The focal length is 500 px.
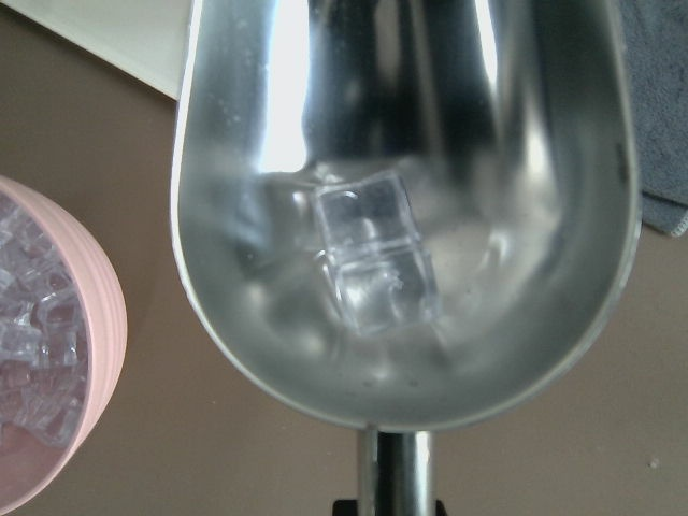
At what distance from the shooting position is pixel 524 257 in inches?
7.43

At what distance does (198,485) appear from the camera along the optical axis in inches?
13.93

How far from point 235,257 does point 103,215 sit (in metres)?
0.217

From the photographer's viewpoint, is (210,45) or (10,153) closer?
(210,45)

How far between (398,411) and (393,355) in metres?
0.029

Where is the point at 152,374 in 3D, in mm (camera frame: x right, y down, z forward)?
(-136, 83, 351)

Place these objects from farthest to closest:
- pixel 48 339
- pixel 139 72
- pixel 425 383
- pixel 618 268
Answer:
1. pixel 139 72
2. pixel 48 339
3. pixel 618 268
4. pixel 425 383

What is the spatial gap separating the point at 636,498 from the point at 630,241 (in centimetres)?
21.5

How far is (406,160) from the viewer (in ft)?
0.620

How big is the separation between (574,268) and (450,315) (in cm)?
5.3

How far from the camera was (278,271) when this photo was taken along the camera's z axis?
177mm

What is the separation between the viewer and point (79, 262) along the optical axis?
259mm

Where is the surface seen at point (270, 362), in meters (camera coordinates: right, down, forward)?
(-0.023, 0.033, 0.155)

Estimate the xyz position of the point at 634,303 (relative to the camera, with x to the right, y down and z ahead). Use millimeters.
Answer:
(182, 30, 312)

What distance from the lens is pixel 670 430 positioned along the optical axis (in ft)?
1.036

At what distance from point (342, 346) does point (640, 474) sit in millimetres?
271

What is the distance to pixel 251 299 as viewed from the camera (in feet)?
0.557

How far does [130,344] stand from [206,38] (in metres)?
0.250

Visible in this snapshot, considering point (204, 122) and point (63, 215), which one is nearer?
point (204, 122)

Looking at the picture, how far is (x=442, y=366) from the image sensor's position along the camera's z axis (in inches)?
6.28

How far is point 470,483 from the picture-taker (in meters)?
0.333

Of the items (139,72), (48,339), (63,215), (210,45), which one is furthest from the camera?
(139,72)

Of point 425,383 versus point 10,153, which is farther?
point 10,153
